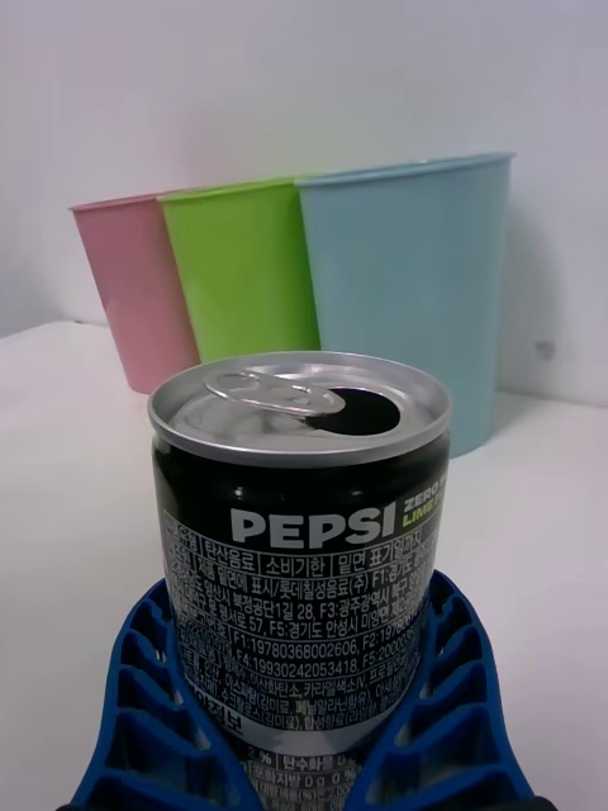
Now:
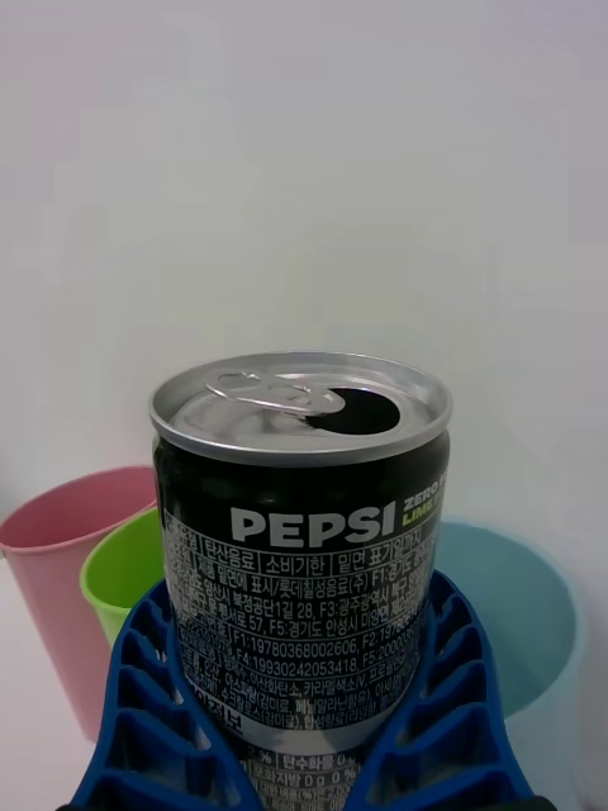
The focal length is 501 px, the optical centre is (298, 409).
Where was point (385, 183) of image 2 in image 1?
out of view
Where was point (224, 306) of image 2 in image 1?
[266, 6]
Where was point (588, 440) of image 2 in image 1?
[537, 70]
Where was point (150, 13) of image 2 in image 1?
out of view
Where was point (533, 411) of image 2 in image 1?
[502, 53]
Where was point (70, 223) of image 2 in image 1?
out of view
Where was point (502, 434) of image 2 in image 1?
[477, 81]
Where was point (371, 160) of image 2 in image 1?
out of view
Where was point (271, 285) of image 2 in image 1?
out of view
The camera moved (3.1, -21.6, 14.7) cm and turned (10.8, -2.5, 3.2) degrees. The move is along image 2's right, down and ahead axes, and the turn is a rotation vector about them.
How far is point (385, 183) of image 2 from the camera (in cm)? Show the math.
Same point in image 1: out of view, so can't triangulate
Depth by eye ≈ 29.5 cm
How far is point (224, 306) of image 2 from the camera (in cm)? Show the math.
Same point in image 1: (266, 6)
Lens distortion: too large to triangulate
Depth by eye ≈ 40.9 cm
